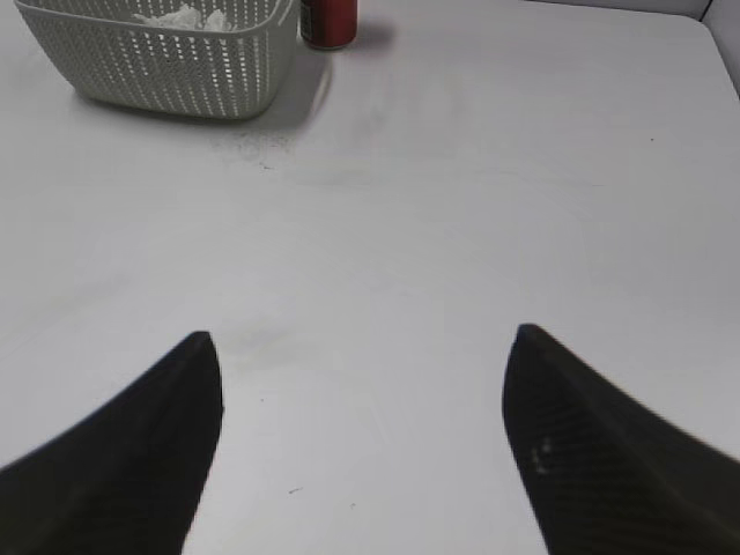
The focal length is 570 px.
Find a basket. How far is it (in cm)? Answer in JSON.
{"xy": [163, 54], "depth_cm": 40.6}
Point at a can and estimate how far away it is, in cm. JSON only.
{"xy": [330, 22], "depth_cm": 49.2}
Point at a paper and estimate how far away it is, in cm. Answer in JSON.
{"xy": [179, 17], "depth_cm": 52.0}
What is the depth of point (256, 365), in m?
0.338
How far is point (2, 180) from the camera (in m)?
0.428
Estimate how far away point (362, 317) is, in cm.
35.6
